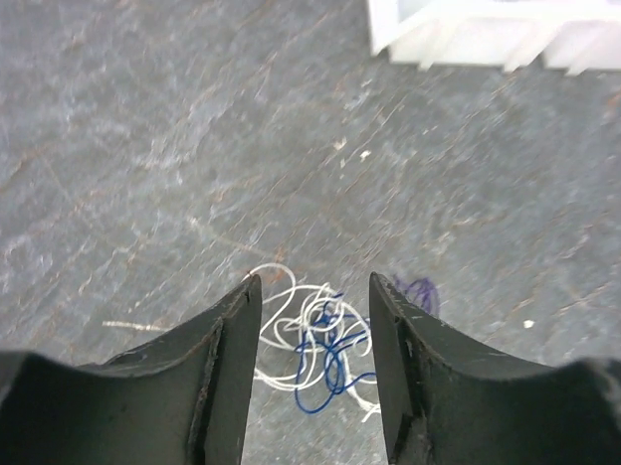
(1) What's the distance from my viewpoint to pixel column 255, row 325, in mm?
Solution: roughly 133 millimeters
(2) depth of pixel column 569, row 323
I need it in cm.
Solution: roughly 32.8 centimeters
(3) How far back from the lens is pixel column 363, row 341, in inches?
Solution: roughly 12.2 inches
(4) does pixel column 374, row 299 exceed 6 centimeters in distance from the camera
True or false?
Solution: true
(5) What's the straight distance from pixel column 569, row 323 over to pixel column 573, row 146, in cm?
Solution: roughly 17.5 centimeters
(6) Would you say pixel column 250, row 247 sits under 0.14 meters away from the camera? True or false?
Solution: false
